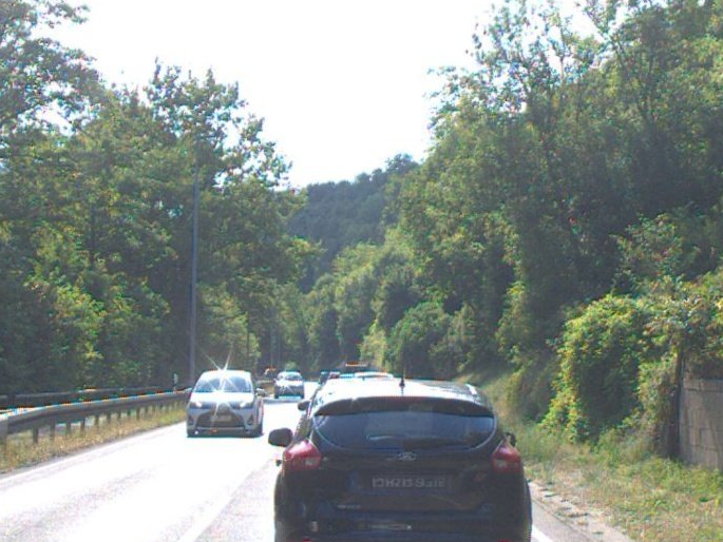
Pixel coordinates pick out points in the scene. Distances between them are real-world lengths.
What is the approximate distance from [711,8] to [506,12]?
666 cm

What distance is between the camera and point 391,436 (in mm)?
11012

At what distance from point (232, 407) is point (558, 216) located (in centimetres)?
1362

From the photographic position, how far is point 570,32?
2002 inches

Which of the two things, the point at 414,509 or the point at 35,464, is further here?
the point at 35,464

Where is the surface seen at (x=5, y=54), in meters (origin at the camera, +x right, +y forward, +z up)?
(-10.97, 53.40, 6.37)

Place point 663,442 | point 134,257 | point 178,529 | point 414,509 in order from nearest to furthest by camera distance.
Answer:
point 414,509 < point 178,529 < point 663,442 < point 134,257

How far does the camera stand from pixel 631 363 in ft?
101

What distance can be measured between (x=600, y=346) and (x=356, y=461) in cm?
2118

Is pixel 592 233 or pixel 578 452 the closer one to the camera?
pixel 578 452

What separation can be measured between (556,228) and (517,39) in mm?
5522

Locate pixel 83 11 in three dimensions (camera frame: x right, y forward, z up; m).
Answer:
(-9.12, 56.77, 8.12)

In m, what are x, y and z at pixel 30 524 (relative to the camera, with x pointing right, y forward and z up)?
(-3.34, 17.17, -2.44)

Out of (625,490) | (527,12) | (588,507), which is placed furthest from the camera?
(527,12)

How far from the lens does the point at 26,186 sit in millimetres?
57420

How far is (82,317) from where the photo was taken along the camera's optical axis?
56083mm

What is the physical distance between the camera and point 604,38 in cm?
5052

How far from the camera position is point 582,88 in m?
50.9

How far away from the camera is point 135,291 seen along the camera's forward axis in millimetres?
75702

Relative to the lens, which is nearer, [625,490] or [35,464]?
[625,490]

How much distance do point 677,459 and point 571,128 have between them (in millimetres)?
24677

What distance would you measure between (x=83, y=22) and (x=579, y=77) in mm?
16996

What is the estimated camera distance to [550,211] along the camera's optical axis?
4932cm
